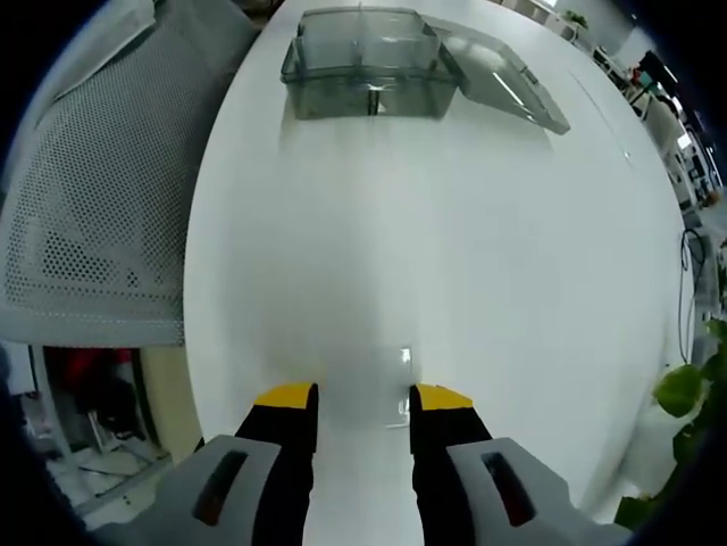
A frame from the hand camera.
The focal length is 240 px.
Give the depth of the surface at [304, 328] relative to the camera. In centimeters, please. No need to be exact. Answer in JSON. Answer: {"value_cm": 12}
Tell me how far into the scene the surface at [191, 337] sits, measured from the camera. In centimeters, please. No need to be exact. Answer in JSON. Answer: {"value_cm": 12}
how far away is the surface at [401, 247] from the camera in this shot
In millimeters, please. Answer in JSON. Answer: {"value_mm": 130}
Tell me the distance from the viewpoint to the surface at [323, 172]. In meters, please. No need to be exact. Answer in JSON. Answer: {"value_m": 0.14}
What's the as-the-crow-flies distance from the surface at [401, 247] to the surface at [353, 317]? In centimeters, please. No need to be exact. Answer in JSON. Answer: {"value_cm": 5}
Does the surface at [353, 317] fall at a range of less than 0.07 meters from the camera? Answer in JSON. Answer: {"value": false}
